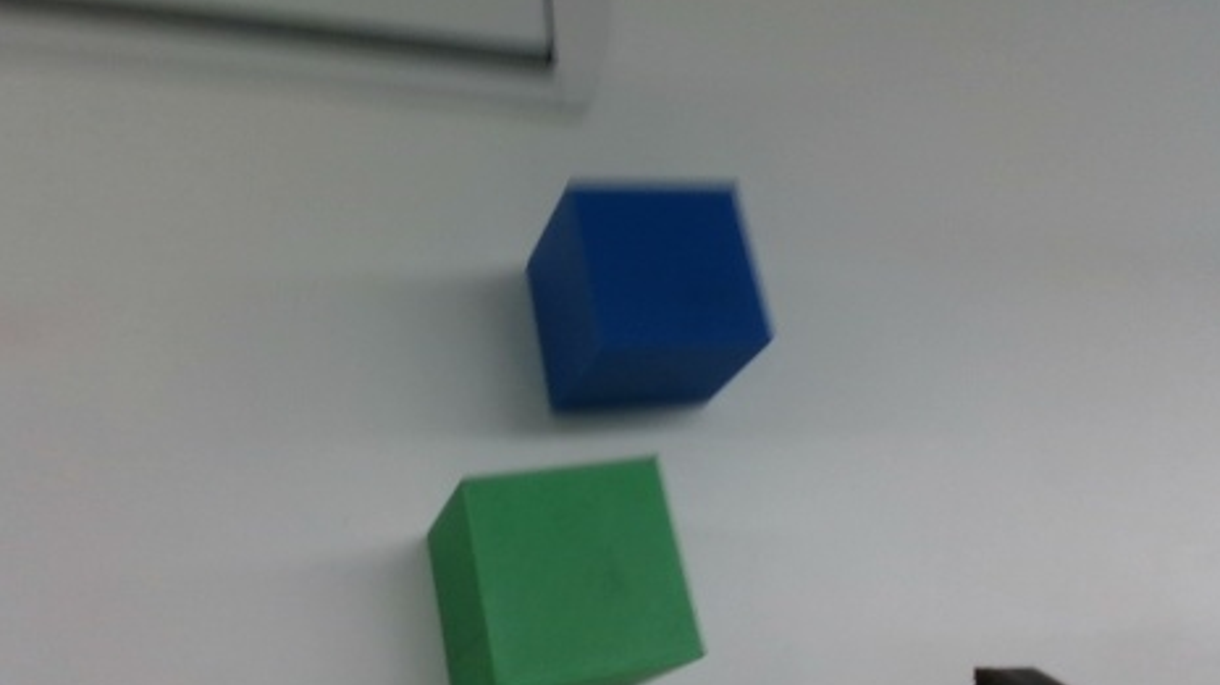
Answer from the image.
What gripper opening do I need for the blue cube seen at (644, 279)? Tell me briefly.
Probably around 2.5 inches.
